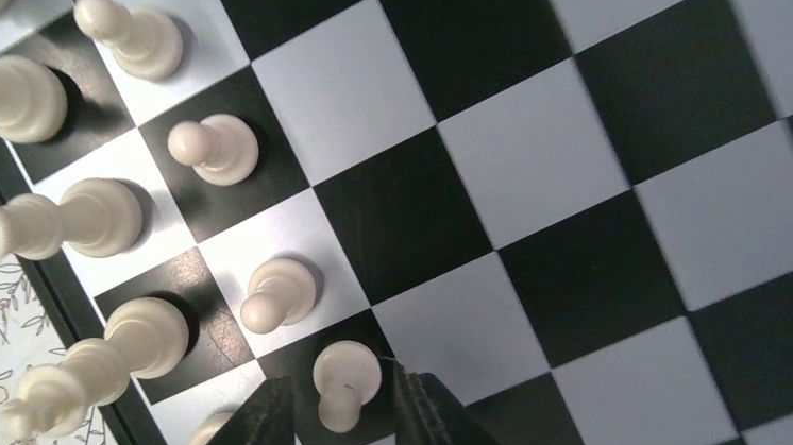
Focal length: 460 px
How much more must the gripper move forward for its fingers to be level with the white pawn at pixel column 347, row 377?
about 8 millimeters
